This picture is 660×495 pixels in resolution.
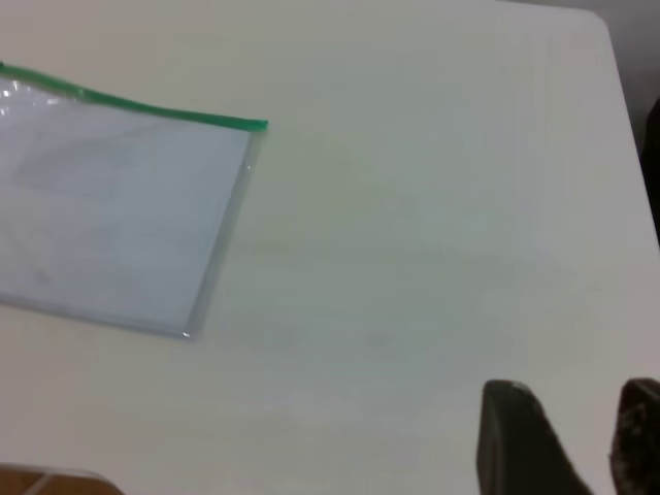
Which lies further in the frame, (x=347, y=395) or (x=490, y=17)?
(x=490, y=17)

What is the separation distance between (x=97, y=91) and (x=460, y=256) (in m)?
0.393

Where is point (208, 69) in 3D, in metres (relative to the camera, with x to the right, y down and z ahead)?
(-0.120, -0.191, 0.658)

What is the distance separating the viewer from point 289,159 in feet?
1.970

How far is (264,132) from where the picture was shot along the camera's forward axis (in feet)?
2.022

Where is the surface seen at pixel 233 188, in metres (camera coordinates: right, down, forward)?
(-0.084, -0.060, 0.579)

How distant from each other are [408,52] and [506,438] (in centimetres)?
63.7

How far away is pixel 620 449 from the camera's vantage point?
0.414 feet

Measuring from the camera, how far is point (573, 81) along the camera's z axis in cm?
67.1

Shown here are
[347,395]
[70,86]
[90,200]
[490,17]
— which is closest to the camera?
[347,395]

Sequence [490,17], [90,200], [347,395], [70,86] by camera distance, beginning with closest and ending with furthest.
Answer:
[347,395], [90,200], [70,86], [490,17]

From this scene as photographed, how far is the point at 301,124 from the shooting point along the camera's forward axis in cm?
62.4

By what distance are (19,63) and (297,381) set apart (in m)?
0.446

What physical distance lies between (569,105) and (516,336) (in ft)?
0.913

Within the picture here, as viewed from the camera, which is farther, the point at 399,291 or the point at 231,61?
the point at 231,61

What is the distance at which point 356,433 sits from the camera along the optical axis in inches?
18.34

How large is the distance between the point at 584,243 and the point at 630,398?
0.474 metres

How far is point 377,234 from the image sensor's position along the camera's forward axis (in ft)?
1.834

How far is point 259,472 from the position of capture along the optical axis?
17.71 inches

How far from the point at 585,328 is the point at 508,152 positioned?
191 mm

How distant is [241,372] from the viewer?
48.7 centimetres

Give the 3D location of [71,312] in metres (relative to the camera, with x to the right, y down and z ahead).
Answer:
(-0.203, 0.048, 0.508)

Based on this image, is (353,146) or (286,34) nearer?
(353,146)
